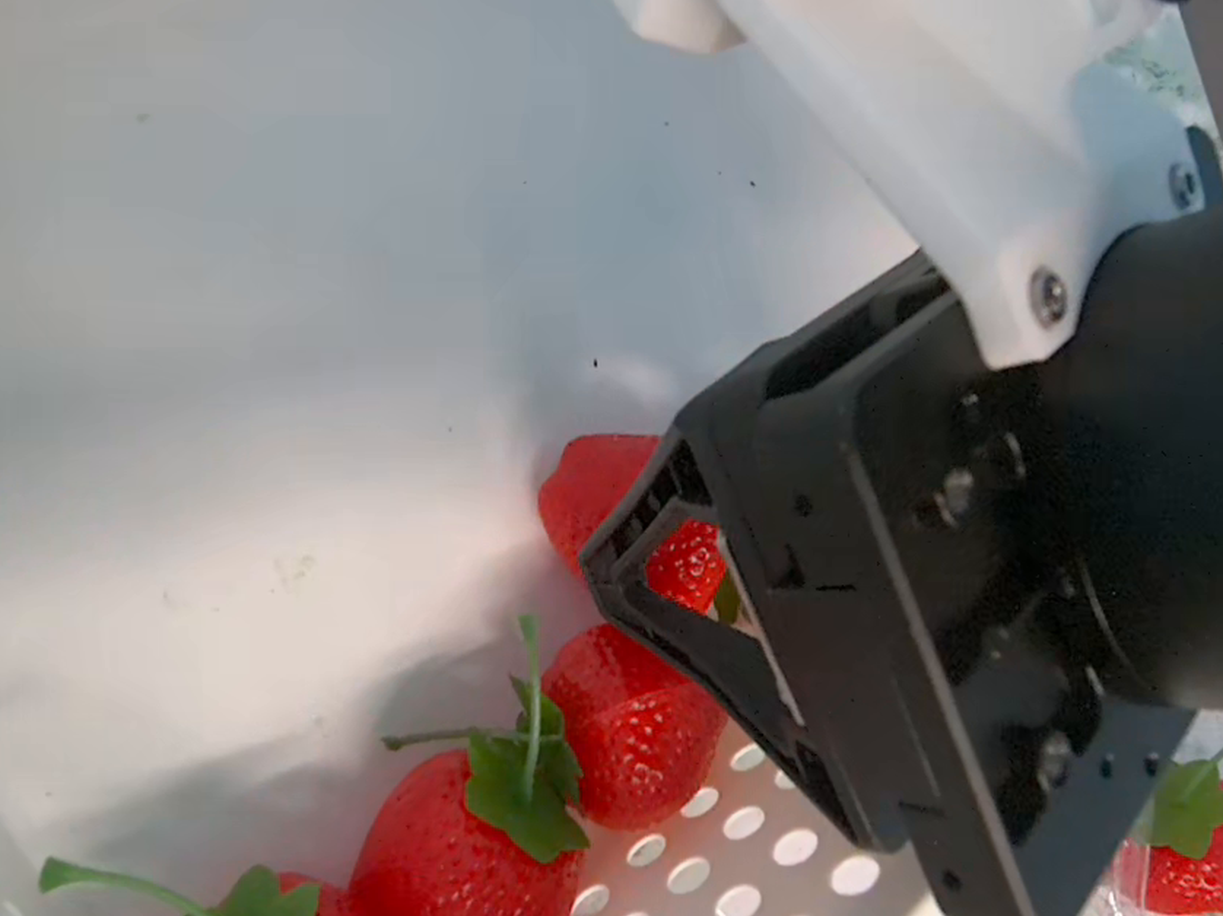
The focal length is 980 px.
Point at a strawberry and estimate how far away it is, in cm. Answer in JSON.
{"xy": [639, 711], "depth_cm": 18.9}
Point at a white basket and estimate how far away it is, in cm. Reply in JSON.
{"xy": [45, 267], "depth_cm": 17.1}
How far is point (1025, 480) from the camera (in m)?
0.117
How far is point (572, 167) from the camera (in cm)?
22.1
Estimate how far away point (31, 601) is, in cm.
16.8
